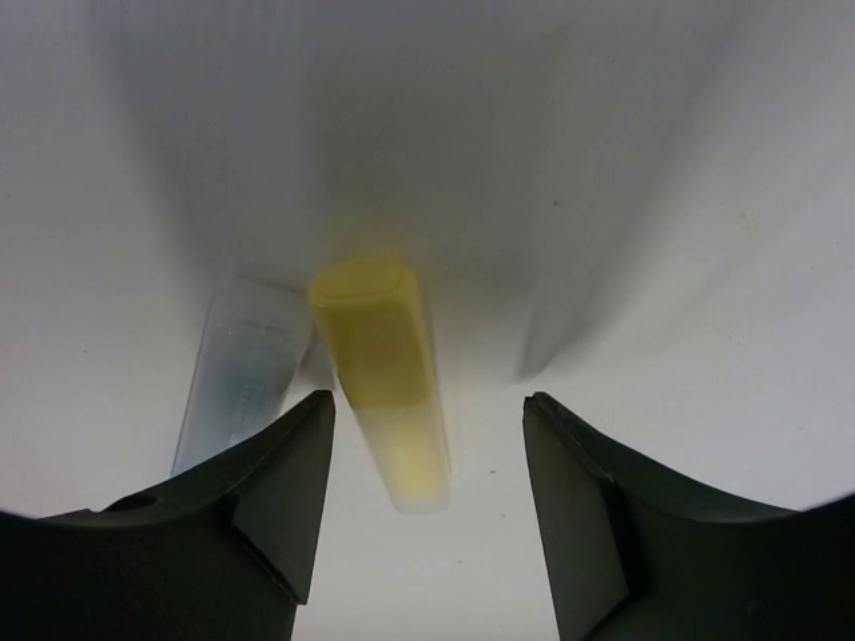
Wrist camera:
The pale blue marker @ (x=246, y=369) has a depth from the camera of 5.4 inches.
The side offset from the fingertips to the pale blue marker @ (x=246, y=369) works out to 1.8 inches left.
For alignment with the yellow marker @ (x=381, y=369), the direction of travel is left.
